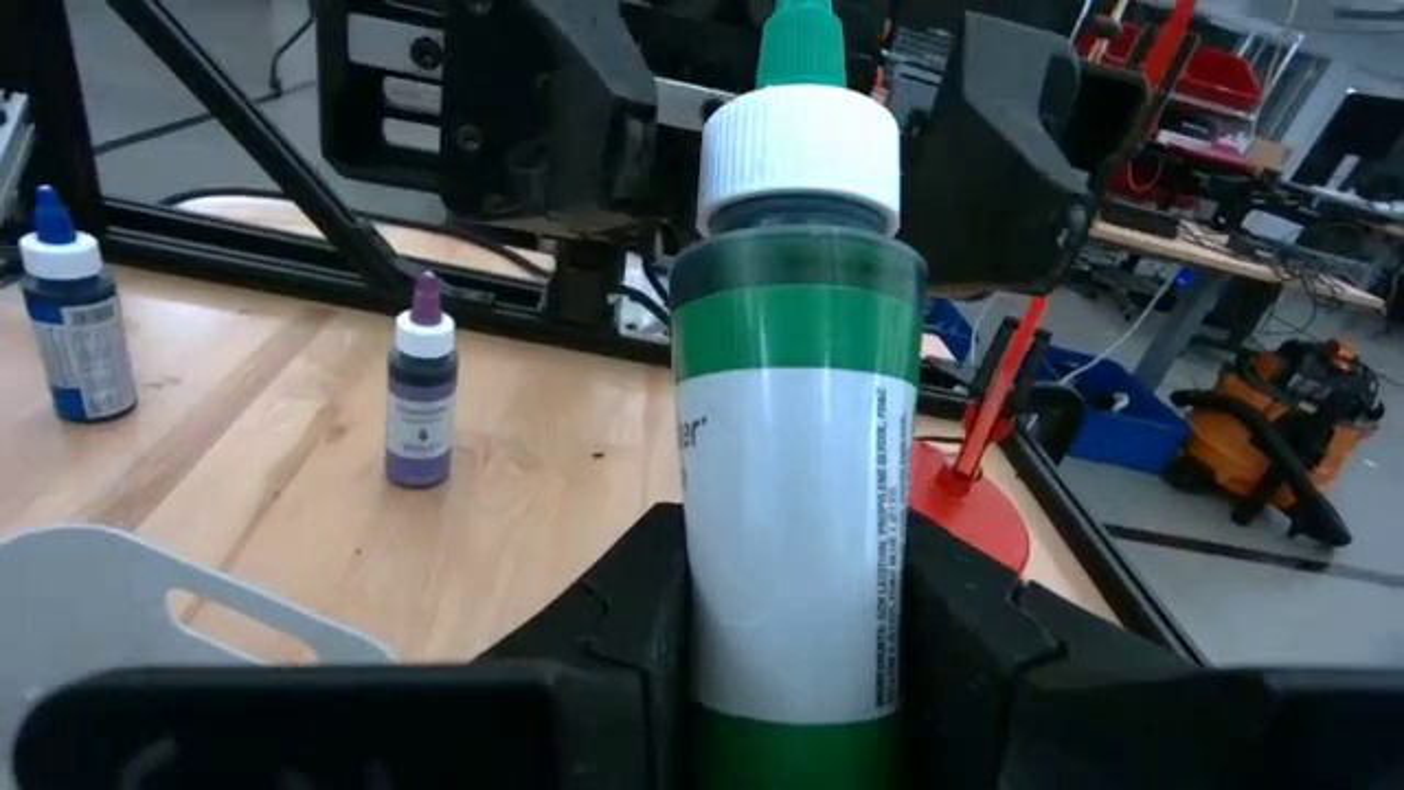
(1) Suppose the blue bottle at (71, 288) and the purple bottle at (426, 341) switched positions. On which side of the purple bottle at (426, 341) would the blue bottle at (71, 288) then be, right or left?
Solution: right
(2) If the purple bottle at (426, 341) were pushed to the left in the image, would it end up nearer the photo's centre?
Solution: no
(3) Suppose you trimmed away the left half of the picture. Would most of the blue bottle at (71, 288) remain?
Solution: no
